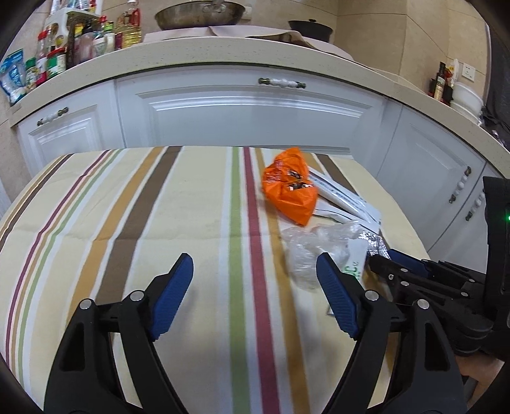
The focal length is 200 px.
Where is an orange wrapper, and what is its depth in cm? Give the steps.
Position in the image: (287, 187)
Opposite edges: (269, 200), (310, 180)
Apparent size = sqrt((310 - 269)**2 + (200 - 180)**2) = 46 px
True size ~ 5.2 cm
Depth = focal length * true size / apparent size = 200 * 5.2 / 46 = 22.6 cm
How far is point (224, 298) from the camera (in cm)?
14.8
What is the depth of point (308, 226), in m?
0.219
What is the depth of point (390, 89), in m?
0.448
